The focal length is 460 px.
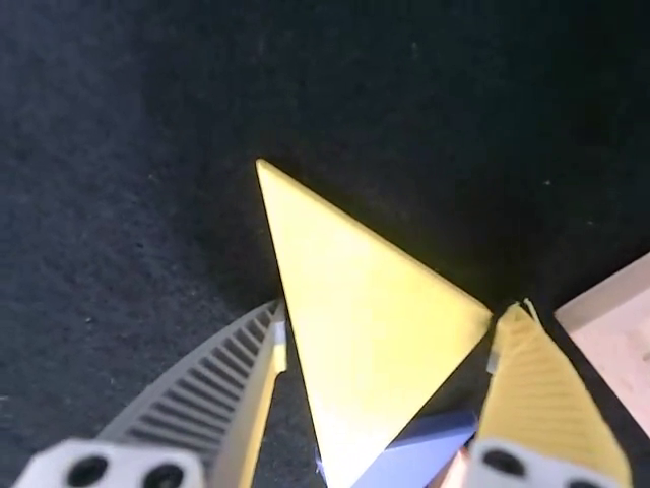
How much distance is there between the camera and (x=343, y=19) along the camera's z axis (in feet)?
0.295

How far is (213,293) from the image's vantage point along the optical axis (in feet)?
0.389

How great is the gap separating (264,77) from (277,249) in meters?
0.040

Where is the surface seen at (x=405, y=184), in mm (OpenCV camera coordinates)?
(19, -14, 107)

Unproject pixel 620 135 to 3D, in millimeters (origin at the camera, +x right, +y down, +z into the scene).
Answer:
(67, -25, 104)

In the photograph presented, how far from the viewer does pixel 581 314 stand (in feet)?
0.405

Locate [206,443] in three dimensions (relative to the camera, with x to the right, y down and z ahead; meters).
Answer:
(-0.021, 0.035, 0.080)

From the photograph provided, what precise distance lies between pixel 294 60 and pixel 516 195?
0.199ft

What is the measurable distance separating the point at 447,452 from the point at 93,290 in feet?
0.378

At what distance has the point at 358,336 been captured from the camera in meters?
0.122

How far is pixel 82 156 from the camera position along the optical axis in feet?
0.333

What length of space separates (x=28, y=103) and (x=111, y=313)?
0.054 metres

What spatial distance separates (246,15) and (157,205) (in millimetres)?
46

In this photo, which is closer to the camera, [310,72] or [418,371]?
[310,72]

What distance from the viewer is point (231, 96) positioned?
0.319 ft

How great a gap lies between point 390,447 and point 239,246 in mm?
79

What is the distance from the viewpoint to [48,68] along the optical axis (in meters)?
0.093

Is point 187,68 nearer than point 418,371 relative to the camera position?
Yes

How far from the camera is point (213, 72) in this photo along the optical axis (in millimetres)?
95

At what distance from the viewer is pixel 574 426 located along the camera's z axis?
0.084 meters
